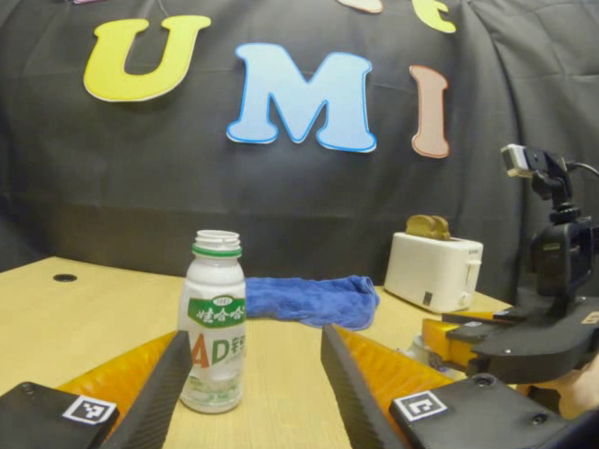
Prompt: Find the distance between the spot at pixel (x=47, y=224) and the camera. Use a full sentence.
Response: Seen from the camera, the spot at pixel (x=47, y=224) lies at a depth of 59.3 cm.

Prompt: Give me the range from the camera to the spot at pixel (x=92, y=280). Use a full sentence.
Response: In this image, the depth of the spot at pixel (x=92, y=280) is roughly 55.5 cm.

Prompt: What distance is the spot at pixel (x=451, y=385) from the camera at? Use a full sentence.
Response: From the lens, the spot at pixel (x=451, y=385) is about 7.7 cm away.

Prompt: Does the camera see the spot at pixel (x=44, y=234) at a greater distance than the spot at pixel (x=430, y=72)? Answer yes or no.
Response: no

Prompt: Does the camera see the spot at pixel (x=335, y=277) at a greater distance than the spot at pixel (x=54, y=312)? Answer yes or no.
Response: yes

